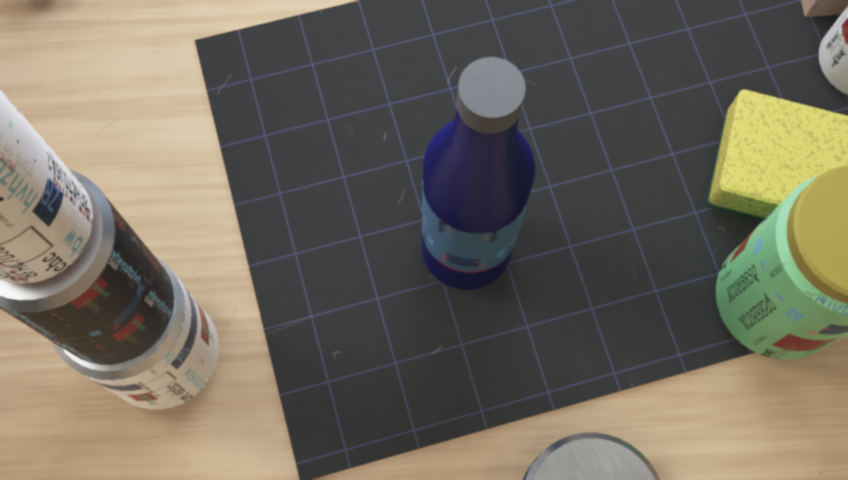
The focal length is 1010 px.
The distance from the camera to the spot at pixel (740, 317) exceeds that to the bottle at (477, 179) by 117 millimeters.
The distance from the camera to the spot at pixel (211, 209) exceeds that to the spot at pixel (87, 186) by 243 millimeters.
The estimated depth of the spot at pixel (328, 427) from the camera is 633 millimeters.
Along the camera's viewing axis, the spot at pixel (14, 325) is 654 millimeters out.
